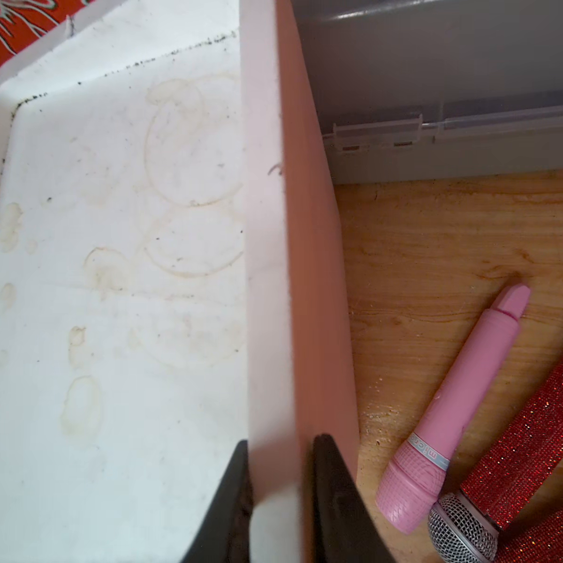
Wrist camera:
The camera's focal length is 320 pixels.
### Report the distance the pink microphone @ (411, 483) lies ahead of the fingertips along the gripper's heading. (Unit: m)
0.108

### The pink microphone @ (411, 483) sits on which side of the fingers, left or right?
right

